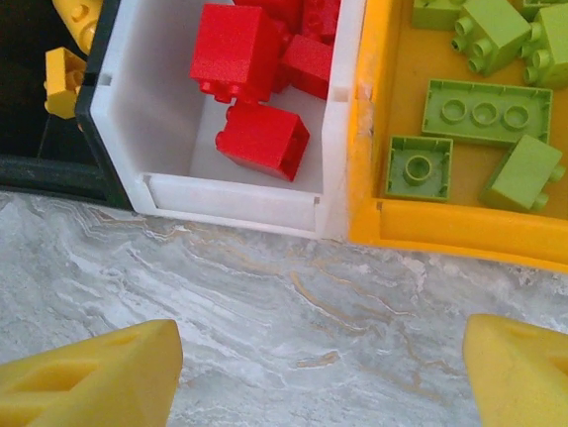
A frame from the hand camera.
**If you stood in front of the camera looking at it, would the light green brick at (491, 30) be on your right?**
no

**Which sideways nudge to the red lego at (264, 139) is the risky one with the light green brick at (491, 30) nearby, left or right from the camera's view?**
right

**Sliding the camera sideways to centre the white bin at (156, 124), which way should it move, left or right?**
left

